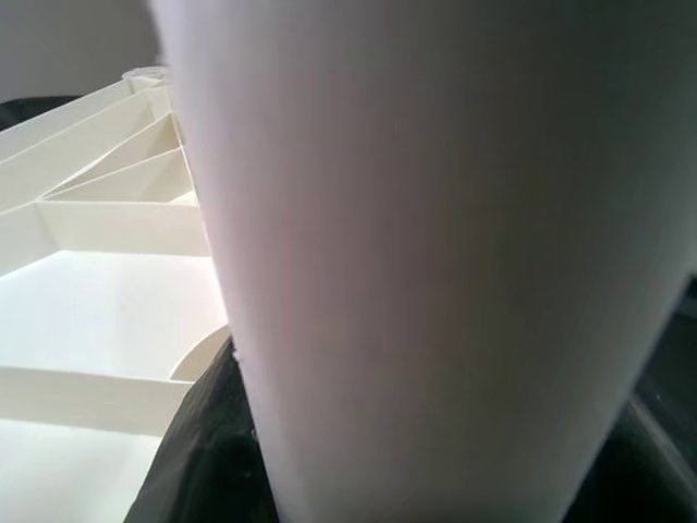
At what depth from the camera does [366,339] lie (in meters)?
0.052

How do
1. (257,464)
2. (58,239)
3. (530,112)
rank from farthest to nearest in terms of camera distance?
(58,239)
(257,464)
(530,112)

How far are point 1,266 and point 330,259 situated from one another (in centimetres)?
25.8

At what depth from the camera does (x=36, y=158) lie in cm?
32.5

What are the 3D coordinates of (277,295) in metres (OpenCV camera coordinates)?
(-0.008, 0.005, 0.052)

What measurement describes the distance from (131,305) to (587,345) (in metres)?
0.202

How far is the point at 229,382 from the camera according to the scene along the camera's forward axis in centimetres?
6.3

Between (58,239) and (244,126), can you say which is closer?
(244,126)

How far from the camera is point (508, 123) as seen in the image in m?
0.040

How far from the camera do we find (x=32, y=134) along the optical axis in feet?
1.154

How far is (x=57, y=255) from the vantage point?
0.243 m

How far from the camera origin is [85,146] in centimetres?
35.0

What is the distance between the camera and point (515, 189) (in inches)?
1.64

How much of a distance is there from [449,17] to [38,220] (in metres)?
0.274

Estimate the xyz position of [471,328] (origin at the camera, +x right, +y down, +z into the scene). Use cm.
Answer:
(1.3, 0.8, 4.9)

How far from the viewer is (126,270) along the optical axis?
0.747 feet

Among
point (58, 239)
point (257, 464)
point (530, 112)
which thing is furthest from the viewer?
point (58, 239)

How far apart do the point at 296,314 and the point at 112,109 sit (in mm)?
439

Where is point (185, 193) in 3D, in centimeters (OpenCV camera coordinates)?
(-10.4, -3.8, 28.1)

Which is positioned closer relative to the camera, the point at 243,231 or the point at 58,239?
the point at 243,231
